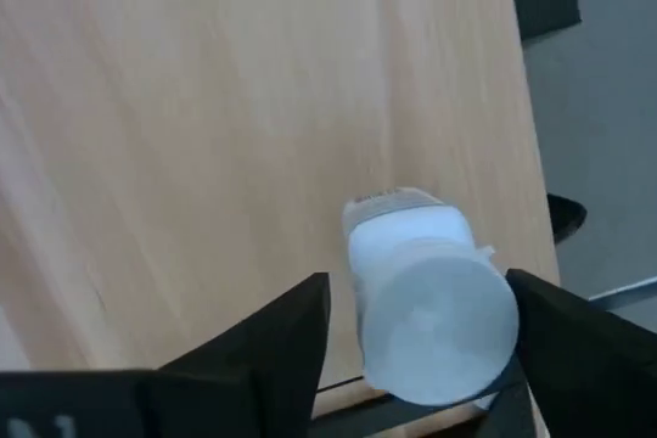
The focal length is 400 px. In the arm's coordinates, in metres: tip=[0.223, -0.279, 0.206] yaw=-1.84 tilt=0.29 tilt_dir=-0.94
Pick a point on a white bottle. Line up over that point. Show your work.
White bottle: at (426, 313)
Spot straight below the gripper: (419, 288)
Error right in the image ≈ -0.004 m
Error up in the image ≈ 0.001 m
Image right, in the arm's axes = (cos(yaw), sin(yaw)) = (cos(-1.84), sin(-1.84)) = (-0.266, -0.964)
Image up, in the arm's axes = (-sin(yaw), cos(yaw)) = (0.964, -0.266)
Move = error right · image right + error up · image up = -0.004 · (-0.266, -0.964) + 0.001 · (0.964, -0.266) = (0.002, 0.004) m
Goal = tip + move = (0.223, -0.279) + (0.002, 0.004) = (0.225, -0.275) m
Distance to move = √(0.002² + 0.004²) = 0.004 m
Lined up before the move (within 0.02 m)? 0.004 < 0.02, so yes
